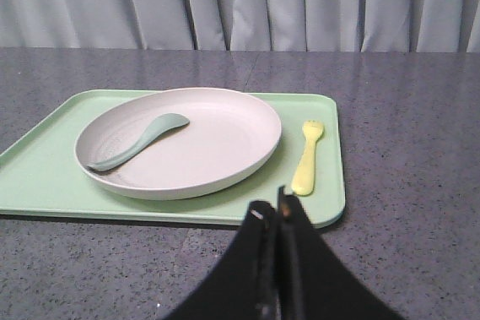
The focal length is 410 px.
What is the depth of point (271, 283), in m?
0.085
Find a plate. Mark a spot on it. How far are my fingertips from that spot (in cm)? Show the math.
Where the fingertips would meet: pixel (277, 231), depth ~ 11.7 cm
Plate: pixel (231, 135), depth ~ 51.0 cm
Forward = object depth - fingertip depth = 51.0 - 11.7 = 39.3 cm
Right of the fingertips ~ -4.7 cm
Down from the fingertips ~ -0.9 cm
Distance = sqrt(forward**2 + right**2 + down**2) = sqrt(39.3**2 + (-4.7)**2 + (-0.9)**2) = 39.6 cm
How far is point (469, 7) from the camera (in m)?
0.745
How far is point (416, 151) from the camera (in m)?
0.479
